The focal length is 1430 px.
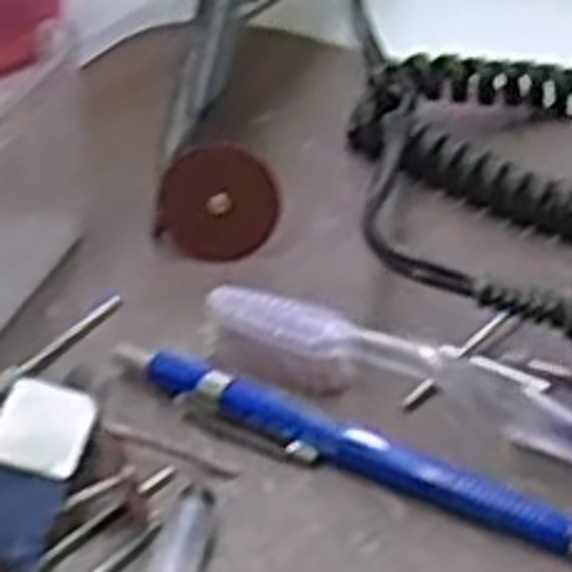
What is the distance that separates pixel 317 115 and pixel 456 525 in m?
0.171

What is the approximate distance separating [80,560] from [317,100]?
19.2 centimetres

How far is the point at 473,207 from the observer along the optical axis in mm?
404

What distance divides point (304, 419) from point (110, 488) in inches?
1.88

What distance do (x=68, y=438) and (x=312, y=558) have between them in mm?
59

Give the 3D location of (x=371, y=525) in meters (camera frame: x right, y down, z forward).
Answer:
(0.019, 0.053, 0.315)

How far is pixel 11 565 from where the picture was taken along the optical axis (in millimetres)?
308

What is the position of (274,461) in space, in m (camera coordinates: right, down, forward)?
(-0.002, 0.040, 0.331)

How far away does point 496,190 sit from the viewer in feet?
1.293

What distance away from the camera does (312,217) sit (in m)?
0.408

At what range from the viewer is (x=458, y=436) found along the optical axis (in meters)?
0.338

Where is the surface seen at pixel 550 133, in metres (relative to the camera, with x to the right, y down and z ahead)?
(0.082, -0.047, 0.434)

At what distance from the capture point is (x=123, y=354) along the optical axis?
0.354m

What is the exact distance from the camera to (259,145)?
1.441ft

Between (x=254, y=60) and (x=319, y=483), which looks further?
(x=254, y=60)

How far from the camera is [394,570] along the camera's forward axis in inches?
12.05

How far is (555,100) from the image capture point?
43.5cm

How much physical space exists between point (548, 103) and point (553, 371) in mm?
119

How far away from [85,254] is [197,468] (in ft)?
0.302
